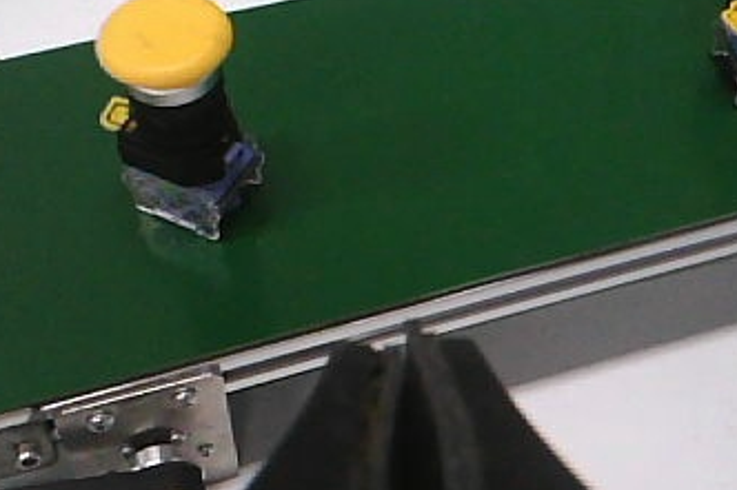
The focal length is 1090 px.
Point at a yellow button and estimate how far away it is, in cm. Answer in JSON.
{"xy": [165, 41], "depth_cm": 30.1}
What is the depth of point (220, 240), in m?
0.352
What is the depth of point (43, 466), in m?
0.320
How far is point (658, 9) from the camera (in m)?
0.422
